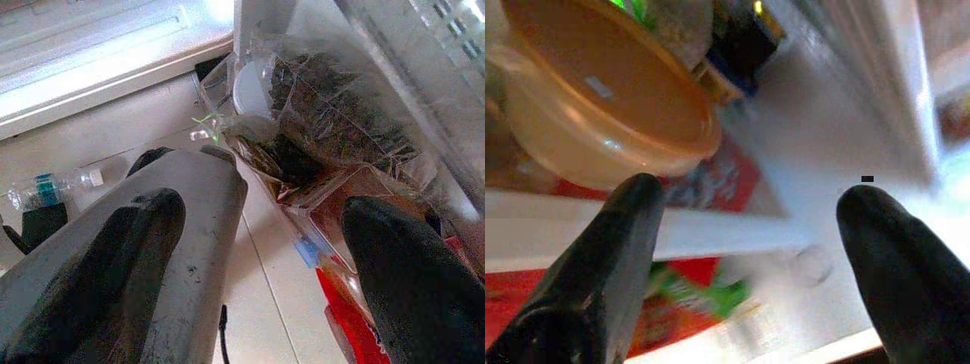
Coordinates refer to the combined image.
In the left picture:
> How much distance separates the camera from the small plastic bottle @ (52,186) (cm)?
~53.4 cm
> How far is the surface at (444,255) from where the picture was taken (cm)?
~6.6 cm
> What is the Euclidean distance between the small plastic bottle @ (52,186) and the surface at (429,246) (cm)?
~59.9 cm
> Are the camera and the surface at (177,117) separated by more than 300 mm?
yes
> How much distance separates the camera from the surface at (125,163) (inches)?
~22.1 in
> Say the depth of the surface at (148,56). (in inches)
~20.1 in
